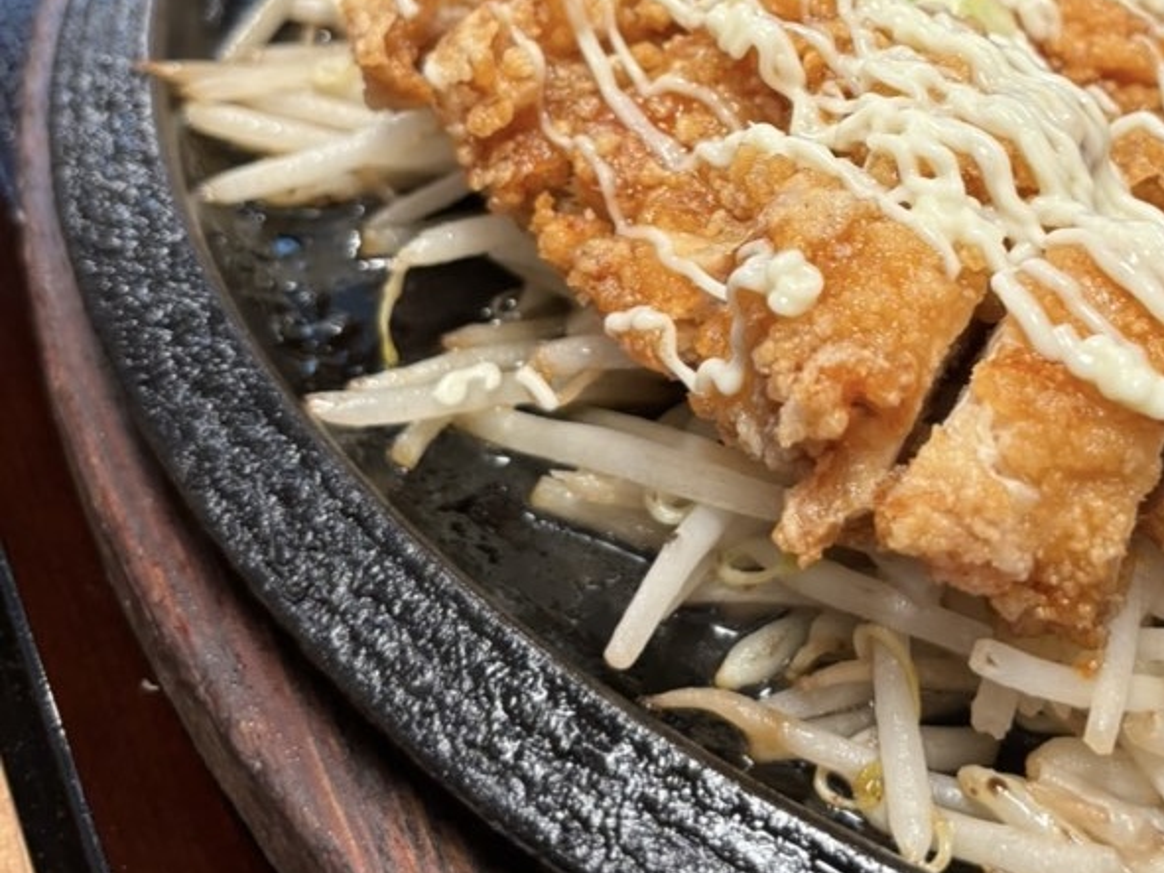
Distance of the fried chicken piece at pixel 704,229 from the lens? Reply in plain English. Roughly 38.7 cm.
